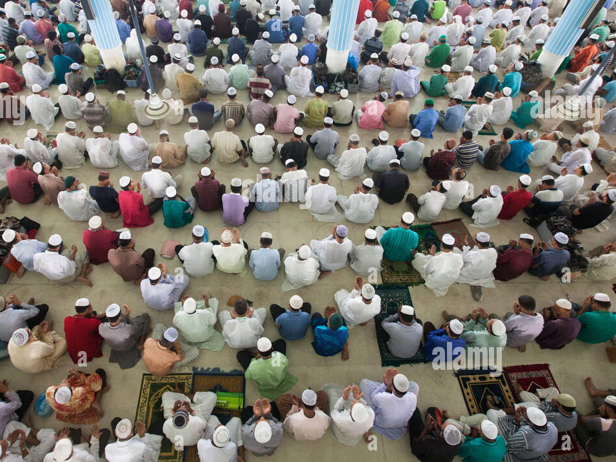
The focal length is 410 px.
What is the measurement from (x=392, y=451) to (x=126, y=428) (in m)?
2.69

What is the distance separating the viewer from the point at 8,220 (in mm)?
5584

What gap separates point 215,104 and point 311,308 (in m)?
5.02

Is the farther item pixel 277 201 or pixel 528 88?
pixel 528 88

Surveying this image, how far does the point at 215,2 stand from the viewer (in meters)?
9.91

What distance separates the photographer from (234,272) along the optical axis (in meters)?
5.52

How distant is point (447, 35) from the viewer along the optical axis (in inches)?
397

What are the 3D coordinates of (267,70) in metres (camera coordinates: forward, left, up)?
(8.25, 0.84, 3.26)

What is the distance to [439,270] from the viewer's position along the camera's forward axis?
5437 millimetres

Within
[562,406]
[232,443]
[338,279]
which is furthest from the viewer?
[338,279]

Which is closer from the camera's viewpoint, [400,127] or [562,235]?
[562,235]

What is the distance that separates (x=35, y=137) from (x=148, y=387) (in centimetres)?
450

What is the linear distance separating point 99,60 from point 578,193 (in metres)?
9.62

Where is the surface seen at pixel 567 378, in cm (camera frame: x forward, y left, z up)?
(521, -308, -175)

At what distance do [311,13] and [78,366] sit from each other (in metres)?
9.05

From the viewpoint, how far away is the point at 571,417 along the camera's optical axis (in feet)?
14.5

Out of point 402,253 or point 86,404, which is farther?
point 402,253

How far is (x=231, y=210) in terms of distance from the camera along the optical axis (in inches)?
230

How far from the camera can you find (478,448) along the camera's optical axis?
162 inches

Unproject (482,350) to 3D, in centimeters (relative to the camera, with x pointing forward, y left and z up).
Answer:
(500, -202, -138)

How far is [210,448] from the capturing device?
12.1 feet

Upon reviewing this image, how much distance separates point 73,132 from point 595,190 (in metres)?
8.71

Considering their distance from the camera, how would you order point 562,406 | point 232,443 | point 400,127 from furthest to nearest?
1. point 400,127
2. point 562,406
3. point 232,443
